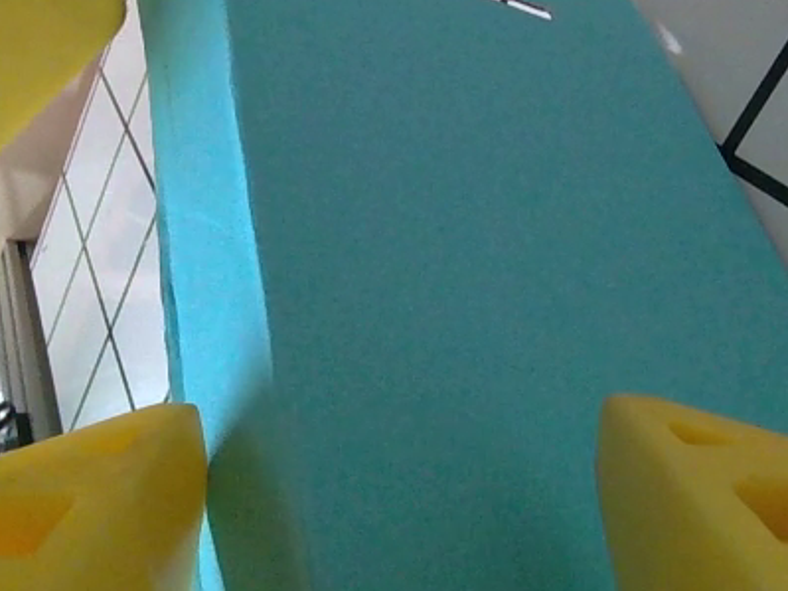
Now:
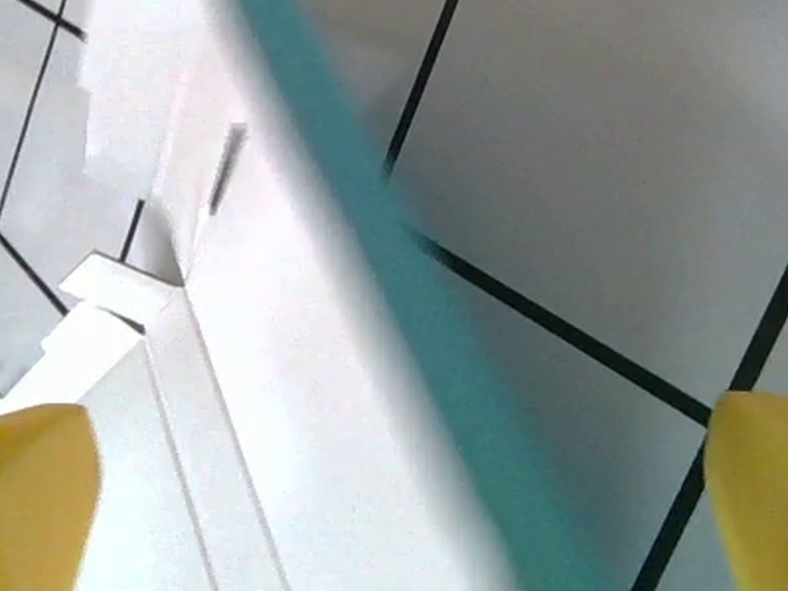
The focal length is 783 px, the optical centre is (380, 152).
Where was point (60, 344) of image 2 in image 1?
hidden
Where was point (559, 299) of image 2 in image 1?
out of view
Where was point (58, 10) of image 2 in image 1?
out of view
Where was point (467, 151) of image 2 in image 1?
out of view
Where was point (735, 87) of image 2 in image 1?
out of view
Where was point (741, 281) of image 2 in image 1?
out of view
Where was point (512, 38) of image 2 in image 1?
out of view
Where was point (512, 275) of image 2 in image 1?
out of view
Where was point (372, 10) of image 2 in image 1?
out of view
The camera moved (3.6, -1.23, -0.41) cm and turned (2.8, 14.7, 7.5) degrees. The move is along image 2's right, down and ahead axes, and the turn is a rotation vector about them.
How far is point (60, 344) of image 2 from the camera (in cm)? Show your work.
Same point in image 1: hidden, so can't triangulate
Depth ≈ 27.8 cm
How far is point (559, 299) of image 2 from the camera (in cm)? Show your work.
Same point in image 1: out of view, so can't triangulate
Depth ≈ 17.4 cm
